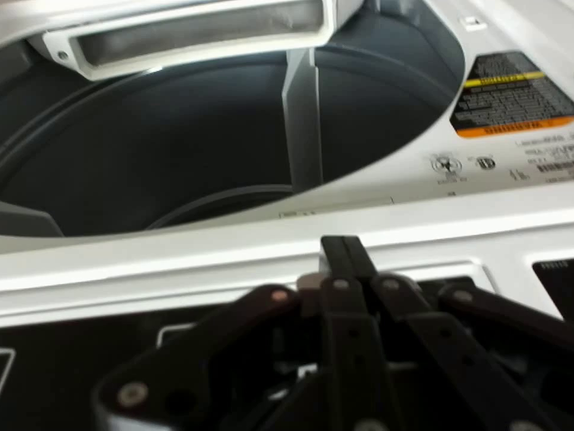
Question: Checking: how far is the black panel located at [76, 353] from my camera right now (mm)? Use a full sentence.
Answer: From the lens, the black panel located at [76, 353] is about 186 mm away.

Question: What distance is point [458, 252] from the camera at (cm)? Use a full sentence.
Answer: The range from the camera to point [458, 252] is 20.9 cm.

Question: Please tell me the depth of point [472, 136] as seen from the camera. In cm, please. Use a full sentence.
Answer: In this image, the depth of point [472, 136] is roughly 29.9 cm.

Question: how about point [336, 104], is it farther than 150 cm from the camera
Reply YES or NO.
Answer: NO

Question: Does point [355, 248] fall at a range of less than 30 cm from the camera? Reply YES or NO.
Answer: YES

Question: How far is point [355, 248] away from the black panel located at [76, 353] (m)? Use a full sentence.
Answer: The actual distance between point [355, 248] and the black panel located at [76, 353] is close to 0.129 m.

